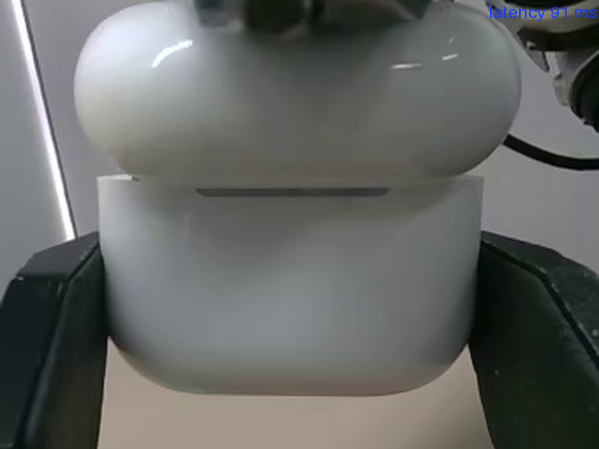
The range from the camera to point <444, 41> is 7.3 cm.
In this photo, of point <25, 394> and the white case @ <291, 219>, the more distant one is the white case @ <291, 219>.
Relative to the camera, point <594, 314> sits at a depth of 7.3 cm.
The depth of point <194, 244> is 8.3 cm.
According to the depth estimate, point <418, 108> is 7.3 cm from the camera.
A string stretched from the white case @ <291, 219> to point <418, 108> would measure 2.0 cm.
